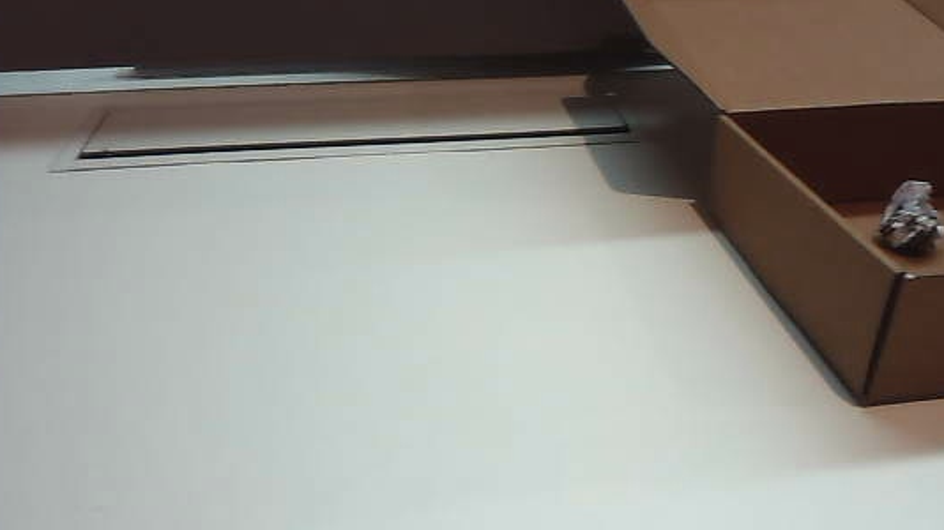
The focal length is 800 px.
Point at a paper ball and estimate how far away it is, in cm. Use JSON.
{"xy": [909, 218], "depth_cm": 44.0}
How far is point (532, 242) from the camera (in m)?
0.452
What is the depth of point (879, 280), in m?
0.312
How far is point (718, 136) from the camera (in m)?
0.456
